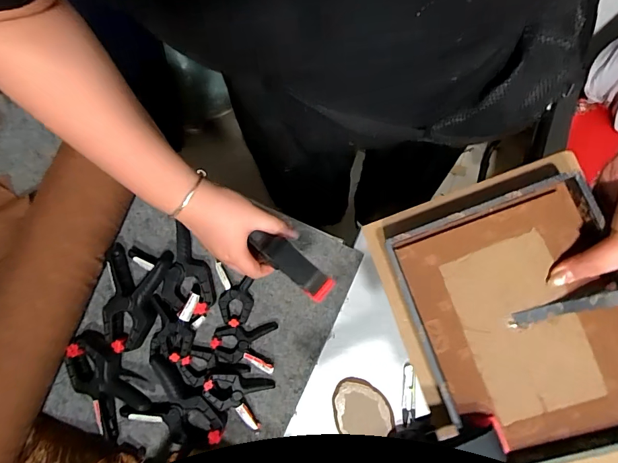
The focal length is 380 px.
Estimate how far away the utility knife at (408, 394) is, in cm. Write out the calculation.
Opposite edges: (408, 362), (408, 425)
Real size across the view ~ 10.4 cm
Apparent size = 425 - 362 = 63 px
Distance = focal length * real size / apparent size = 380 * 10.4 / 63 = 62.7 cm
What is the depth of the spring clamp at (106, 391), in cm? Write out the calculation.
Opposite edges: (75, 337), (143, 411)
Real size across the view ~ 16.5 cm
Apparent size = sqrt((143 - 75)**2 + (411 - 337)**2) = 100 px
Distance = focal length * real size / apparent size = 380 * 16.5 / 100 = 62.7 cm
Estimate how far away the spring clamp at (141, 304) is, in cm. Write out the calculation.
Opposite edges: (124, 248), (110, 343)
Real size across the view ~ 16.1 cm
Apparent size = sqrt((124 - 110)**2 + (343 - 248)**2) = 96 px
Distance = focal length * real size / apparent size = 380 * 16.1 / 96 = 63.7 cm
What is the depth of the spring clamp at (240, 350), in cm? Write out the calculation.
Opposite edges: (216, 328), (278, 328)
Real size across the view ~ 10.3 cm
Apparent size = 278 - 216 = 62 px
Distance = focal length * real size / apparent size = 380 * 10.3 / 62 = 63.1 cm
